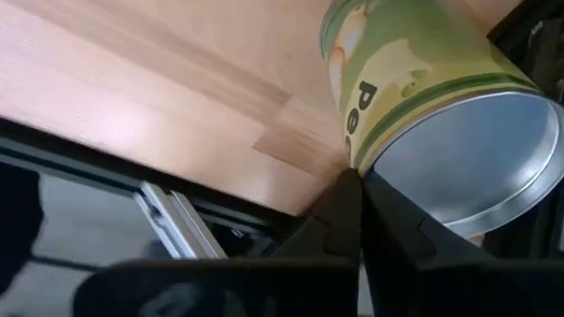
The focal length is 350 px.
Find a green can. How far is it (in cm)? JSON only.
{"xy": [503, 135], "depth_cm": 12.2}
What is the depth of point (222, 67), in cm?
17.6
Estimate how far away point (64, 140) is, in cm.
19.3
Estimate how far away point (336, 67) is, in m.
0.140
